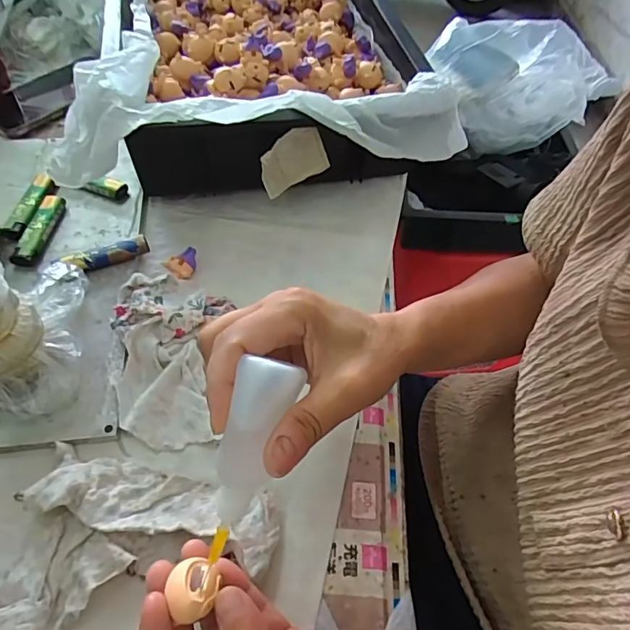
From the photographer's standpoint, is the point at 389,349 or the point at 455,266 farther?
the point at 455,266

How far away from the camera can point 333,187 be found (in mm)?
512

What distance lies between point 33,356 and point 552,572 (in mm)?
357

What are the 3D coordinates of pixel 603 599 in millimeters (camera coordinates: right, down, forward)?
(139, 137, 234)

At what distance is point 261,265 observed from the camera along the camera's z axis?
0.446 meters

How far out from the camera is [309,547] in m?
0.308

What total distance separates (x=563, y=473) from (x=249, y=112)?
0.340 meters

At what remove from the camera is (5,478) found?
1.072ft

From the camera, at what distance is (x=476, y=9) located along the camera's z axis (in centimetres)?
221.2

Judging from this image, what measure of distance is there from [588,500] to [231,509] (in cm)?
18.6

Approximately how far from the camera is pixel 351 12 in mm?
608

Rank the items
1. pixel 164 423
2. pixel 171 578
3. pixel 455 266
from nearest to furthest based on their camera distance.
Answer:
1. pixel 171 578
2. pixel 164 423
3. pixel 455 266

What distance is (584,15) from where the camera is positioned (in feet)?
6.120

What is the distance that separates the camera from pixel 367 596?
0.295 m

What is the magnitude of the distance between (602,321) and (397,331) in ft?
0.344

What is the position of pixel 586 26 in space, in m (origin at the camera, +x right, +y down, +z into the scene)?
(1.053, -1.117, 1.886)

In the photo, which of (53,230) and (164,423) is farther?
(53,230)

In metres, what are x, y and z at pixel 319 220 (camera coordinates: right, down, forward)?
(0.005, -0.093, 0.479)

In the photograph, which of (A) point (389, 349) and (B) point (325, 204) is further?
(B) point (325, 204)

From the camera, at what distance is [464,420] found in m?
0.431

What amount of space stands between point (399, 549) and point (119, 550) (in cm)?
17.4

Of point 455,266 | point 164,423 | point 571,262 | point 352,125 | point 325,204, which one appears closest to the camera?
point 571,262

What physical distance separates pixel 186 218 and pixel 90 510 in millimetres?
279
